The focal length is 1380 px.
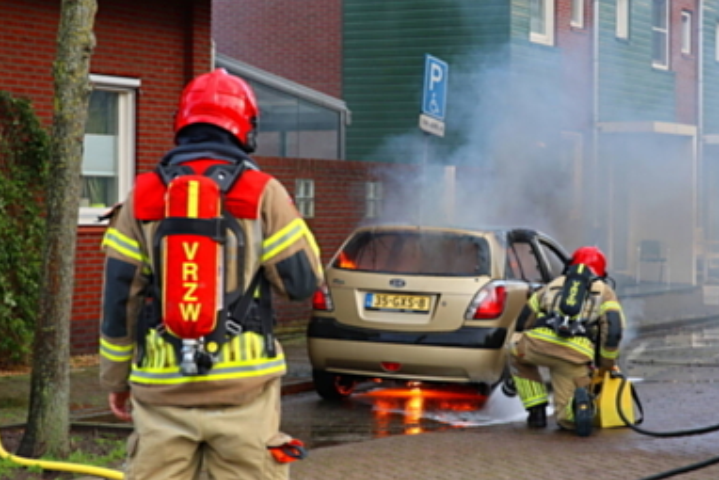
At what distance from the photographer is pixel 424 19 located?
71.3 ft

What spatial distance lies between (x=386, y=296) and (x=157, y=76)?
4.74 m

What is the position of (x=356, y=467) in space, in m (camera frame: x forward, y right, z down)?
(7.88, -0.02, 1.29)

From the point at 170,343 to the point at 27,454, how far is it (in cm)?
395

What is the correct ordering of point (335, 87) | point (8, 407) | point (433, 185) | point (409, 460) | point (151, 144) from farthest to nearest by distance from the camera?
point (335, 87)
point (433, 185)
point (151, 144)
point (8, 407)
point (409, 460)

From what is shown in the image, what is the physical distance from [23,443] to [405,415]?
3332 millimetres

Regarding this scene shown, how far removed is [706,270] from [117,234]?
22.0 meters

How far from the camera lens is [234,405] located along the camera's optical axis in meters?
4.17

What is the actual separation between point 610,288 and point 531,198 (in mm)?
11249

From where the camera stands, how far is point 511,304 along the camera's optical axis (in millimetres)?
10380

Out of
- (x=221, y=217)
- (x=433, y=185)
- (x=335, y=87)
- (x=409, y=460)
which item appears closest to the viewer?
(x=221, y=217)

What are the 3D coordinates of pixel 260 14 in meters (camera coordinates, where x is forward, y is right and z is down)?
(23.34, -1.68, -3.84)

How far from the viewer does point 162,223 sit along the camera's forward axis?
13.6 ft

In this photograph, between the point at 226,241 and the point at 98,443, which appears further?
the point at 98,443

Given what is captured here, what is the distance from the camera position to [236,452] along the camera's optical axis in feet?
13.6

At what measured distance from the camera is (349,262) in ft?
35.1

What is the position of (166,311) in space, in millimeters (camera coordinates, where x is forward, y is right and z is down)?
(4087, -569, 210)

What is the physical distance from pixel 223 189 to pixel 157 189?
206 mm

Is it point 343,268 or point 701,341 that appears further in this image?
point 701,341

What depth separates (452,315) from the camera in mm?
10222

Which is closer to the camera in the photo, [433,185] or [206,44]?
[206,44]

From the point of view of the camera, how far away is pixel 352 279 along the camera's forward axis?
10.6 metres

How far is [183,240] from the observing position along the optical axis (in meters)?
4.08
